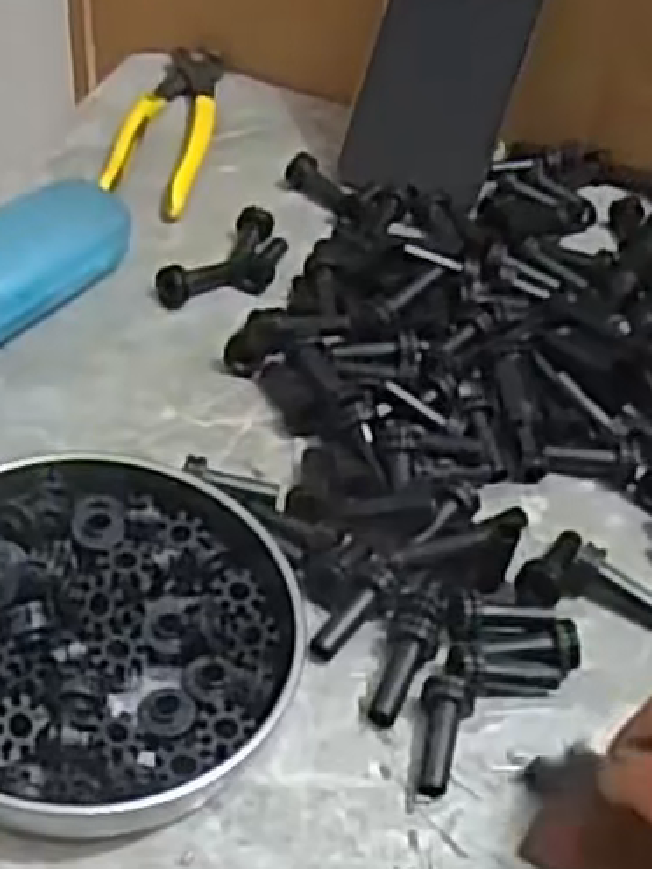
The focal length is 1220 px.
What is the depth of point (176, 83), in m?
0.642
